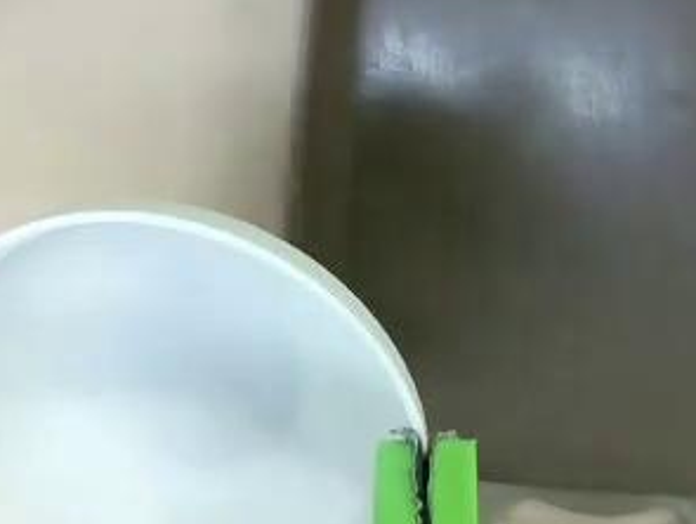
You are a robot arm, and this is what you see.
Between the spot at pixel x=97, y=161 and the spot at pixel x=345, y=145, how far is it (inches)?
~4 inches.
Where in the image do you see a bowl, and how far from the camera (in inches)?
x=123, y=409, 7 inches
